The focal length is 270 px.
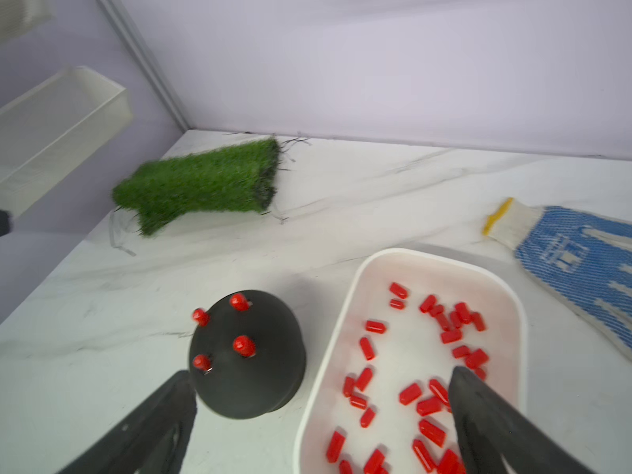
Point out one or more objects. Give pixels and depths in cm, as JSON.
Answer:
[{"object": "white tray", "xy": [329, 353], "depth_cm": 26.6}]

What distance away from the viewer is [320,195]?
486mm

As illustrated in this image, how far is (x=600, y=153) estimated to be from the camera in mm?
404

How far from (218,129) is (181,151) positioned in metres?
0.122

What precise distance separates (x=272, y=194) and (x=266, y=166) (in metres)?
0.053

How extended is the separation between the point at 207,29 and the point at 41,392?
0.649m

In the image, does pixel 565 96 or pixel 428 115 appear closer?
pixel 565 96

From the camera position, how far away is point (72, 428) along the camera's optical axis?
35.6cm

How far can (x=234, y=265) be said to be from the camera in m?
0.442

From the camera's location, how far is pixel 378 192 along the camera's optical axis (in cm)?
45.6

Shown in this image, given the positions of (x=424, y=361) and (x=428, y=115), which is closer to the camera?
(x=424, y=361)

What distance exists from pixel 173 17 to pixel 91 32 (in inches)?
7.23

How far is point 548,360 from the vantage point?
27.5cm

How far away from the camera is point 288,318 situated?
280 millimetres

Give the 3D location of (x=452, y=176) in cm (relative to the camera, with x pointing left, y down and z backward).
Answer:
(-22.8, -9.5, -43.8)

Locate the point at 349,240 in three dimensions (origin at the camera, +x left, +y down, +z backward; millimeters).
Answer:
(-53, 4, -416)

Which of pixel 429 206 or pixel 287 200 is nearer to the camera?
pixel 429 206

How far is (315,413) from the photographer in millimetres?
252
